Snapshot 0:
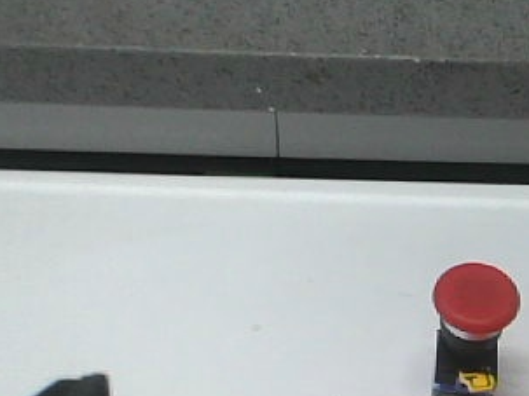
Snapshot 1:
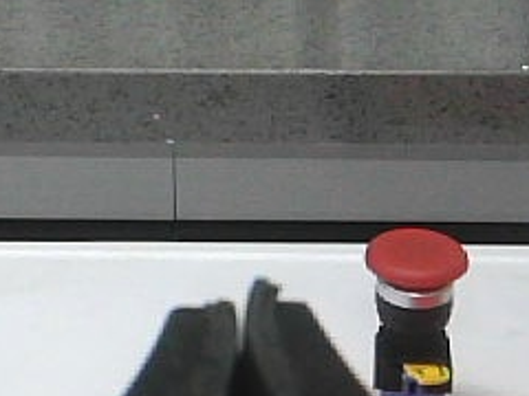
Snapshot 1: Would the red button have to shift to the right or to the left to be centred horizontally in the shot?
left
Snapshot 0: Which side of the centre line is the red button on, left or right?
right
